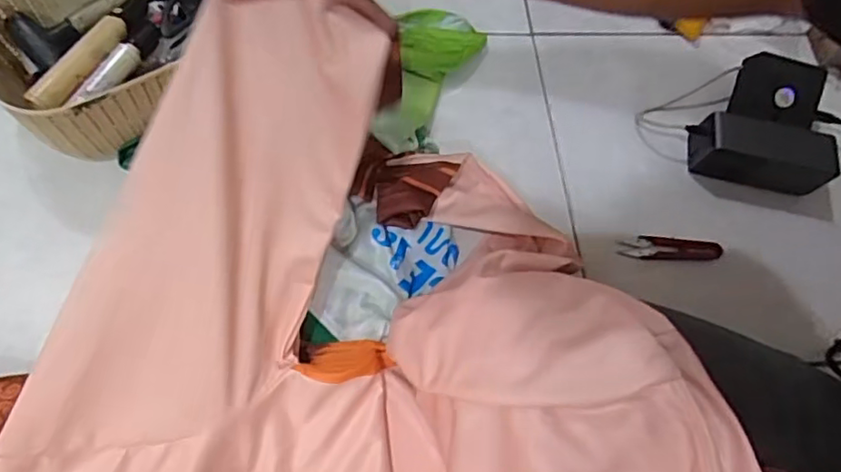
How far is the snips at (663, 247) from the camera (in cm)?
59.5
